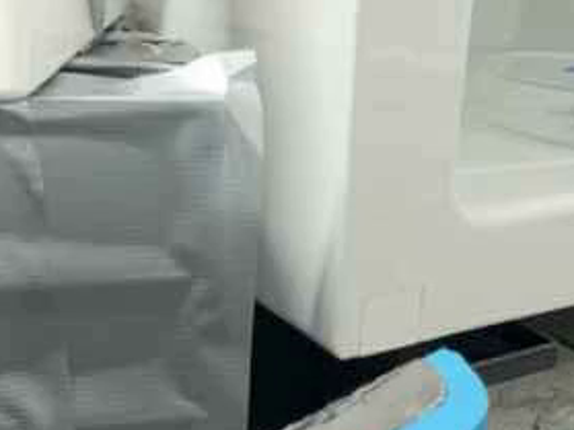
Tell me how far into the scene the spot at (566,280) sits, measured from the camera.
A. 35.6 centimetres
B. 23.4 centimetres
B. 23.4 centimetres
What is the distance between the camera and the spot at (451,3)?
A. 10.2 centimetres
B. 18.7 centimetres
B. 18.7 centimetres
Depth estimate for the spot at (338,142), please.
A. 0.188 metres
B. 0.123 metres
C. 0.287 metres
A. 0.188 metres
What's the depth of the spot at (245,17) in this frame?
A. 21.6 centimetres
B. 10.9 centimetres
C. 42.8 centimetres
A. 21.6 centimetres
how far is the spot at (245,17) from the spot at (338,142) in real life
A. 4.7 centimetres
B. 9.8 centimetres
A. 4.7 centimetres
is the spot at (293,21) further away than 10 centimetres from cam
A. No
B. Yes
B. Yes
